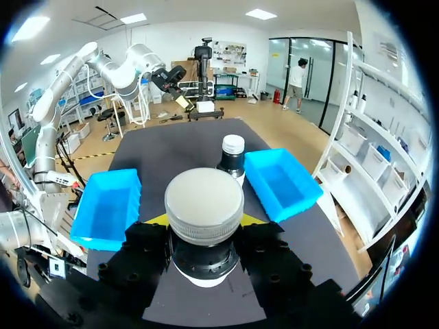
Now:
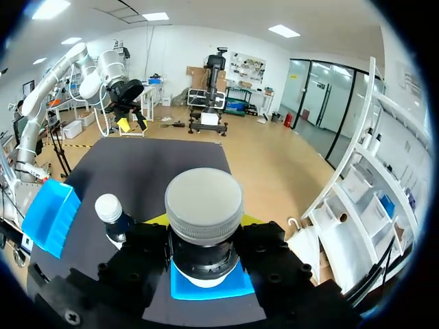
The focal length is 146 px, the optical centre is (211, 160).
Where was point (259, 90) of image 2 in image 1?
[244, 72]
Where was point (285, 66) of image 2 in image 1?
[265, 46]
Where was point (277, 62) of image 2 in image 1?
[257, 43]
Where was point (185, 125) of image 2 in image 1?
[183, 116]
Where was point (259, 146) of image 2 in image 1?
[256, 124]
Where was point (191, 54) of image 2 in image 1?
[173, 49]
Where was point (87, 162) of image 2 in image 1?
[125, 152]
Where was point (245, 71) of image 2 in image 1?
[227, 57]
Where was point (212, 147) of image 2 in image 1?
[235, 121]
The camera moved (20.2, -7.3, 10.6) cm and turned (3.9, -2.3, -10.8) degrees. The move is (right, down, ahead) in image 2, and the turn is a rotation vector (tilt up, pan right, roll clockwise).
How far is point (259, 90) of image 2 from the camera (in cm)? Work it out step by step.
In image 1: (244, 72)
Lens distortion: too large to triangulate
Depth by eye: about 407.2 cm
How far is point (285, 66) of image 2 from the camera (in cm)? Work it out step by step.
In image 1: (265, 46)
Lens distortion: too large to triangulate
Depth by eye: about 357.3 cm
